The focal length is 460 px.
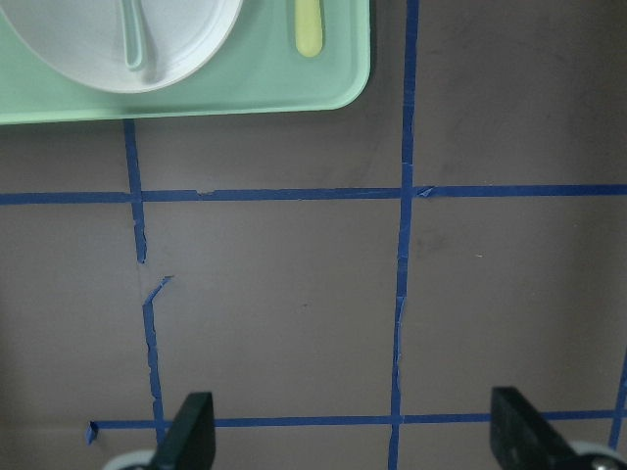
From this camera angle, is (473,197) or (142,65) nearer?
(142,65)

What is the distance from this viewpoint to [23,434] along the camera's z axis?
1.536ft

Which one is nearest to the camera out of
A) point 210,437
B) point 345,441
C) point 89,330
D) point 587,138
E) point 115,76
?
point 210,437

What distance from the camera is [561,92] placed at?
0.391 metres

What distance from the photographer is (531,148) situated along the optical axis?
1.322 ft

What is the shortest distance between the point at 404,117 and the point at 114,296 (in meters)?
0.314

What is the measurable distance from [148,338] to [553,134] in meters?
0.420

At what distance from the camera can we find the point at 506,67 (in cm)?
38.5

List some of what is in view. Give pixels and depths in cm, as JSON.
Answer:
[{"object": "tray", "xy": [245, 99], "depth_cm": 38.7}, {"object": "plate", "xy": [186, 38], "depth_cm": 36.9}]

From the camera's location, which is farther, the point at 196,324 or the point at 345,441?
the point at 345,441

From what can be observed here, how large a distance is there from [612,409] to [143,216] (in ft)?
1.680

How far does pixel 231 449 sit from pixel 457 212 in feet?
1.096

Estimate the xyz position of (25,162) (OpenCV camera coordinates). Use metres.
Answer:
(-0.254, -0.066, 0.398)

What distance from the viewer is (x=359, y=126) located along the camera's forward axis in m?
0.396

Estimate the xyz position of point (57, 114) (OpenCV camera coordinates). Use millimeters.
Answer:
(-217, -103, 381)

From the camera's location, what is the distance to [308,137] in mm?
397

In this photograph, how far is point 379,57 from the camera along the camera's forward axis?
381 millimetres

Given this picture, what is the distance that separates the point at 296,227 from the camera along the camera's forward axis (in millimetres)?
418
